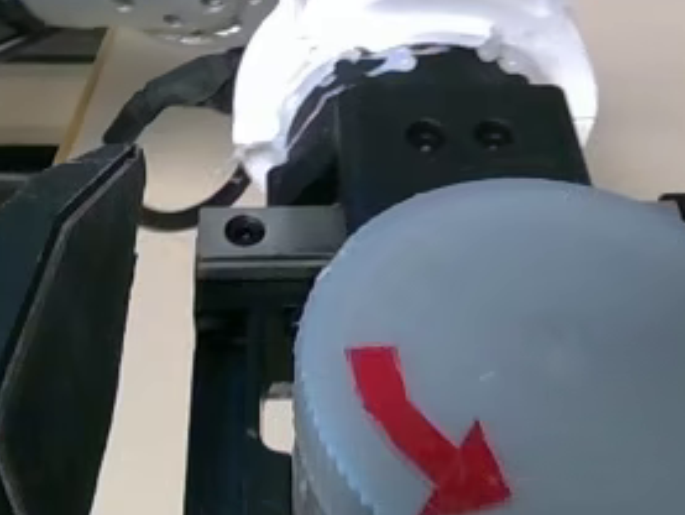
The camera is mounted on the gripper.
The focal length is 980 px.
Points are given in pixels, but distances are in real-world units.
The distance separating the spot at pixel (x=112, y=219) and the spot at pixel (x=649, y=107) is roughly 0.330 m.
Measured from the camera, the spot at pixel (x=500, y=372) is 0.095 m away.
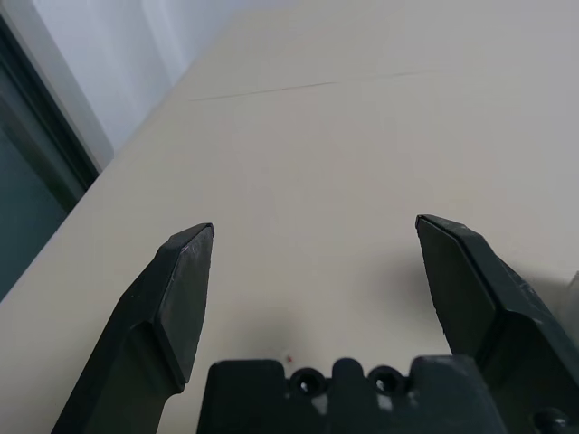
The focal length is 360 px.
The distance separating the spot at pixel (x=289, y=409) and the spot at pixel (x=532, y=345) is roughly 0.053 m.
Measured from the camera, the spot at pixel (x=527, y=271) is 0.219 m away.
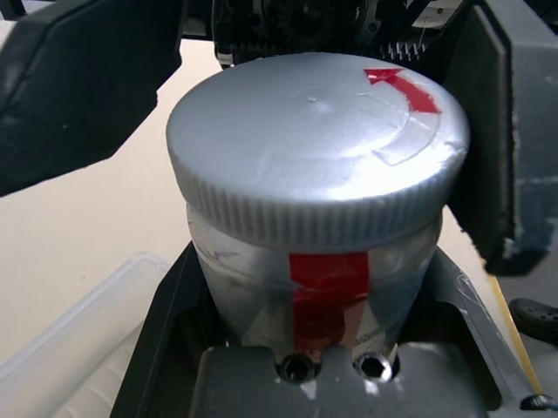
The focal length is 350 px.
The distance separating the spot at pixel (x=398, y=203) and the spot at pixel (x=472, y=345) is roughly 0.039 m.
Measured from the camera, the spot at pixel (x=380, y=275) is 0.064 m away.
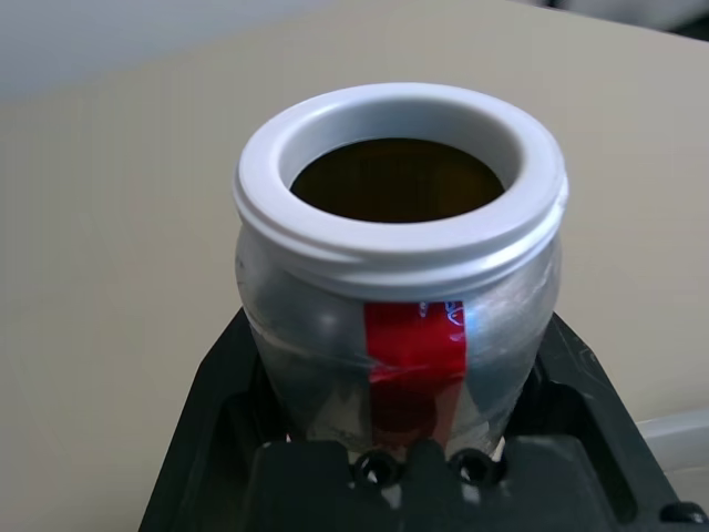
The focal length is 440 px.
The distance separating the spot at pixel (x=491, y=307) and the spot at pixel (x=516, y=162) is roughly 0.026 m.
Measured from the camera, the spot at pixel (x=319, y=161) is 0.088 m away.
